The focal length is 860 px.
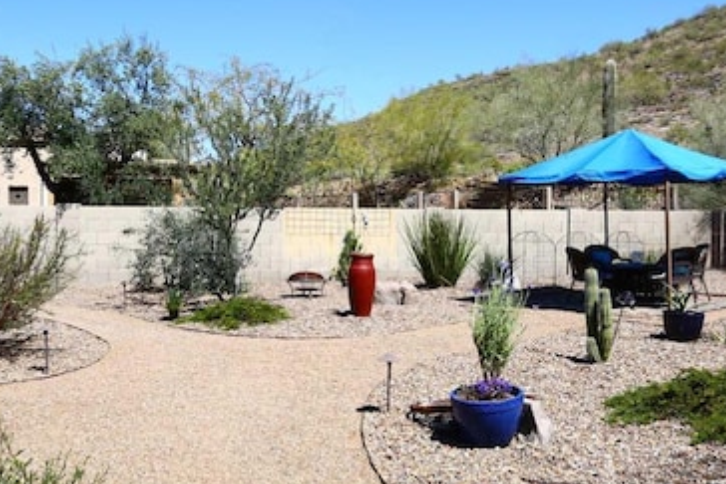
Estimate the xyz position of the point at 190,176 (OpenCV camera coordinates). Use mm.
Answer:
(-2936, -1121, 14709)

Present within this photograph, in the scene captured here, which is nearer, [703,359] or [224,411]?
[224,411]

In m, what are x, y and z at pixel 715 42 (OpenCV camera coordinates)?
(16.30, -9.23, 39.79)

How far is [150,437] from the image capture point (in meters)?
6.63

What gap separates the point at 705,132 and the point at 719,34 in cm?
1876

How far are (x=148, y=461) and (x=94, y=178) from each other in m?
18.2

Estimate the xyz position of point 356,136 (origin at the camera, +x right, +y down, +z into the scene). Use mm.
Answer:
(-223, -3393, 27682)

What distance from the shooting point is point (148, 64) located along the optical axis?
77.7 feet

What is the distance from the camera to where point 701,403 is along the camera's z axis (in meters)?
6.85

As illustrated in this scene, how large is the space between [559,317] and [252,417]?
677 cm

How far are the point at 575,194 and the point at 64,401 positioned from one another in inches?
808

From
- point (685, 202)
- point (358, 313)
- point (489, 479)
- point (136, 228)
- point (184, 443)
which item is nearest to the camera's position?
point (489, 479)

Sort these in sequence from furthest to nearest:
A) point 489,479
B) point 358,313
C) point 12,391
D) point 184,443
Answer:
1. point 358,313
2. point 12,391
3. point 184,443
4. point 489,479

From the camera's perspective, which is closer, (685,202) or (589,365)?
(589,365)

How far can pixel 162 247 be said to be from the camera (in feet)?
51.8

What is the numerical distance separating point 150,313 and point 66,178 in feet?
40.5

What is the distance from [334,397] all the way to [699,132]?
67.7 feet

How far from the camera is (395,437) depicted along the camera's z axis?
6.50 m

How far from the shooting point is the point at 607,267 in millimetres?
13953

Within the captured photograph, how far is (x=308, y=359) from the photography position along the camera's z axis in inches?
385

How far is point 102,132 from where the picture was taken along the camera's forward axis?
23.4m

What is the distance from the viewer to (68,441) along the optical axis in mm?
6420

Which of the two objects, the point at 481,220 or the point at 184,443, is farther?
the point at 481,220
